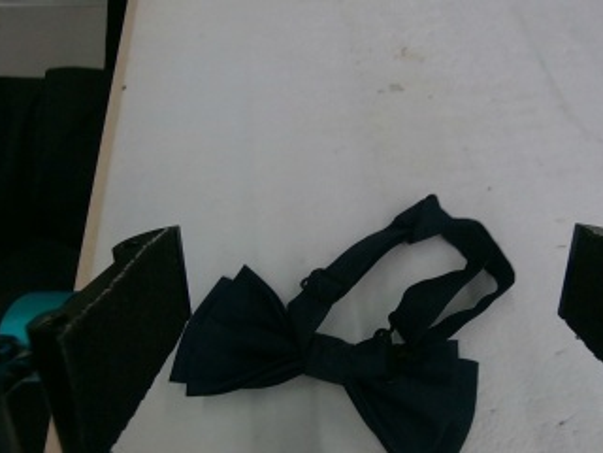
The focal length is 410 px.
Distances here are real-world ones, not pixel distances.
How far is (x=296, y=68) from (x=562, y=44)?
0.588 ft

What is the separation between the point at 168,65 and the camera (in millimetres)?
257

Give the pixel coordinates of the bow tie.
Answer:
(355, 331)

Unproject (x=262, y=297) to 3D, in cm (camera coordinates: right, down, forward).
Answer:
(-1.6, 3.0, 17.4)

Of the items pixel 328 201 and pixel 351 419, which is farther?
pixel 328 201

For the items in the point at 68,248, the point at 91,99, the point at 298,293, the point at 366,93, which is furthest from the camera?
the point at 91,99

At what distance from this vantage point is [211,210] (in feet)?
0.684

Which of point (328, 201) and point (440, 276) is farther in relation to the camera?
point (328, 201)

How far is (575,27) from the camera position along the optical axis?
0.880 ft

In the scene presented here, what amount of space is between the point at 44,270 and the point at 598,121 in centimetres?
40.6

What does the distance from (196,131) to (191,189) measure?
0.126 ft

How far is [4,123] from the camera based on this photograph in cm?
37.6

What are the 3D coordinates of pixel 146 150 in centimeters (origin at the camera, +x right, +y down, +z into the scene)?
(-8.3, -4.1, 22.7)

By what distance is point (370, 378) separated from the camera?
0.152 meters

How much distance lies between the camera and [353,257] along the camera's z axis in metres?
0.183

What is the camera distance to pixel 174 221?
0.206 metres

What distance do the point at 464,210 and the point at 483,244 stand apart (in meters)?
0.026

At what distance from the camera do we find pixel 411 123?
0.231m
